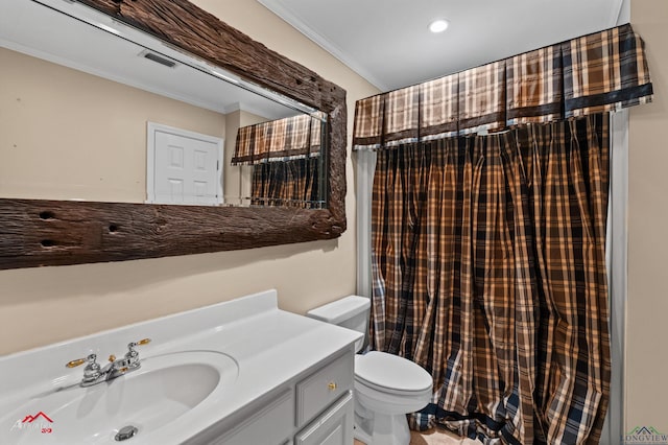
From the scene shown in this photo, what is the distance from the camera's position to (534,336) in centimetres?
163

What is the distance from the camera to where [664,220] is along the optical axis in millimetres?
1280

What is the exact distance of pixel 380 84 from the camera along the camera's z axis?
2.41 m

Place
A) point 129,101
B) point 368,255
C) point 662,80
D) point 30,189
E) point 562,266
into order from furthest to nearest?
point 368,255 > point 562,266 > point 662,80 > point 129,101 > point 30,189

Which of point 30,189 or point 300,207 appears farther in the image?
point 300,207

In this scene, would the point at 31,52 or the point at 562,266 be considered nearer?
the point at 31,52

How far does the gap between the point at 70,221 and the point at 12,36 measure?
1.77 ft

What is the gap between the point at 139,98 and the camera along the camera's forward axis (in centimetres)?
107

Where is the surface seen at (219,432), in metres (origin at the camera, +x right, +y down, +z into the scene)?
(-0.30, 0.55, 0.78)

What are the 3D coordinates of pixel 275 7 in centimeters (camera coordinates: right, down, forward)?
(-30, -111, 154)

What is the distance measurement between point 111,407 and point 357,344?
1.33 metres

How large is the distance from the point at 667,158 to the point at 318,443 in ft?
6.05

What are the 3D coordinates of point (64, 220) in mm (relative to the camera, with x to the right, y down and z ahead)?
(-824, -5, 912)

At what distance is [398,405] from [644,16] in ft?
6.93

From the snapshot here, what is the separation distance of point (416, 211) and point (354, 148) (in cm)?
64

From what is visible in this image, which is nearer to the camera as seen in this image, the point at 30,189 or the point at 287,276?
the point at 30,189

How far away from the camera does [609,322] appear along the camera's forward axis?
1462mm

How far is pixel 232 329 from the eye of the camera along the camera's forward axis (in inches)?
52.2

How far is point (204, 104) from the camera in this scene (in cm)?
126

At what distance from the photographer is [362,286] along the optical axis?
2260 mm

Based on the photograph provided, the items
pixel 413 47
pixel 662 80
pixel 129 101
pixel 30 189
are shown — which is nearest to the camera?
pixel 30 189

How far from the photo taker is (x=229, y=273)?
4.58 feet

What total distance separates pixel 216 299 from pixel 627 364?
1873 mm
